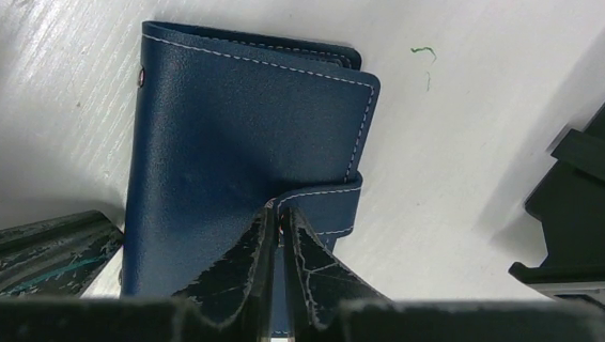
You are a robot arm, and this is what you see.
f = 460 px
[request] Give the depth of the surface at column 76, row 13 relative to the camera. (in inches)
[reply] Looks like 5.3in.
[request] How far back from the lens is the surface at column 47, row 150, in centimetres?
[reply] I'd say 14.7cm.
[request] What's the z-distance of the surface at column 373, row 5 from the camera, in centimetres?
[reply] Maybe 15.8cm.
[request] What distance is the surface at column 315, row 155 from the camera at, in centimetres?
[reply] The surface at column 315, row 155 sits about 15.7cm away.
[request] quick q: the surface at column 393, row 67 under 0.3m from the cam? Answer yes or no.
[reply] Yes
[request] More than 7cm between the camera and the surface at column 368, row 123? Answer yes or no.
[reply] Yes
